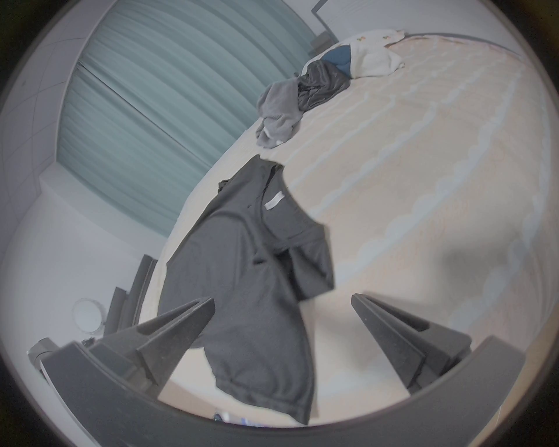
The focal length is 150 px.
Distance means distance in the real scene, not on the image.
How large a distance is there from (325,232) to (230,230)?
0.190 metres

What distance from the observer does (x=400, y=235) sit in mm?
94

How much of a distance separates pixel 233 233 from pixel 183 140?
1.654 metres

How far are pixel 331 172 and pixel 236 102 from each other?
59.92 inches

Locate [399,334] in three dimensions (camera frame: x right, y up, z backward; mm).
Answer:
(50, -46, -43)

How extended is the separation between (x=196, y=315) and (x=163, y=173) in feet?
6.877

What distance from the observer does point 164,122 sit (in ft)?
3.680

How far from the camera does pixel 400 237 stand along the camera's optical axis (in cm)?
9.4

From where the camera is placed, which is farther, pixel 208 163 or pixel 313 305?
pixel 208 163

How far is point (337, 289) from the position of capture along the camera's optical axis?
0.110m

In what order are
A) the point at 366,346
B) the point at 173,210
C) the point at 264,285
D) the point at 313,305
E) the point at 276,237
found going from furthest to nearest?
the point at 173,210
the point at 276,237
the point at 264,285
the point at 313,305
the point at 366,346

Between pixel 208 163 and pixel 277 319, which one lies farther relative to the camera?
pixel 208 163

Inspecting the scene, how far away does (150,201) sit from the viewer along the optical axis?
1.736 m

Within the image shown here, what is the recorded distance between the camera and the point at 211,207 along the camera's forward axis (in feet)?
1.346

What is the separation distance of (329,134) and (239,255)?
0.250 m

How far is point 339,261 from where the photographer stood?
0.397 ft

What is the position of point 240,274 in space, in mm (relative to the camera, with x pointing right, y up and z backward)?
(-51, -68, -192)

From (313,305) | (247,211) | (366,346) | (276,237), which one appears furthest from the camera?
(247,211)

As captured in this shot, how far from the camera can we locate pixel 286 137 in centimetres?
33.4

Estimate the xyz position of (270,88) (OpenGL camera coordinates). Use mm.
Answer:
(-23, 373, -332)

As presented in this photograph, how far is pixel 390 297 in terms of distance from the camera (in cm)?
8.0

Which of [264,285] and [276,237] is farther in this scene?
[276,237]

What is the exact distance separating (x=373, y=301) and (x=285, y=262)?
0.095m
